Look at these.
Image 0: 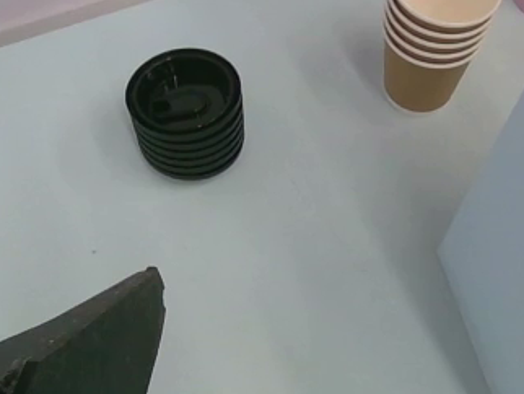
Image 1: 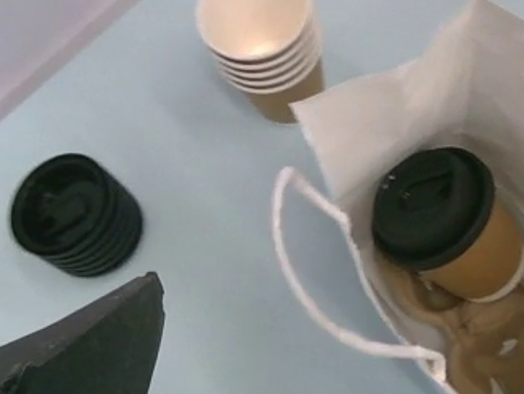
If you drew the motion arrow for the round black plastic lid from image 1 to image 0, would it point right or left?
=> left
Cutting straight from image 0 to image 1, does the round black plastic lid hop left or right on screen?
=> right
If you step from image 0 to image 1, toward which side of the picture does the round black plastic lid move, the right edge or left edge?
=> right edge
